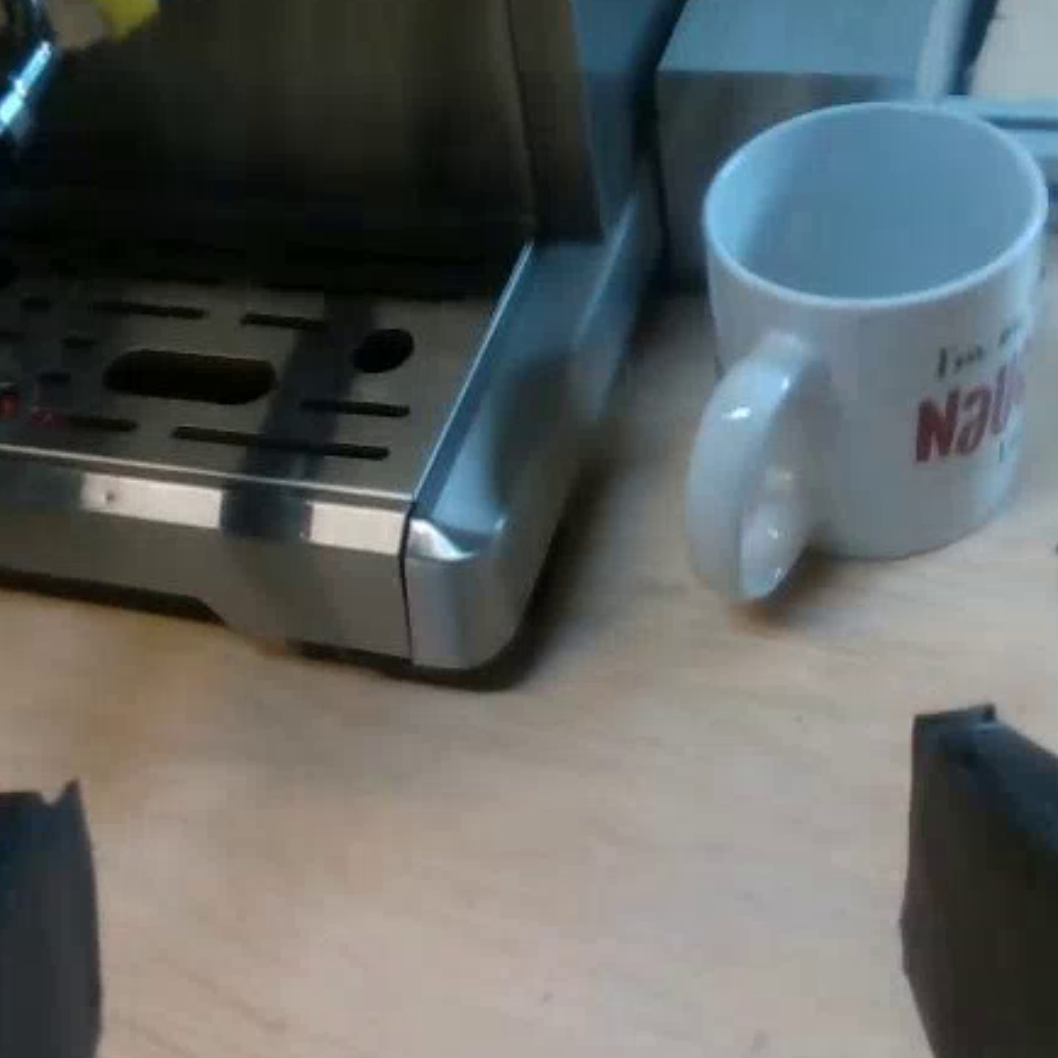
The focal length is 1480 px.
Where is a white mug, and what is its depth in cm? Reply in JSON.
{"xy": [881, 342], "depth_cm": 35.1}
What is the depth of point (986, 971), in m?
0.10
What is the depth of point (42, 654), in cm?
45.2
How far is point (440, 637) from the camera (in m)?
0.39
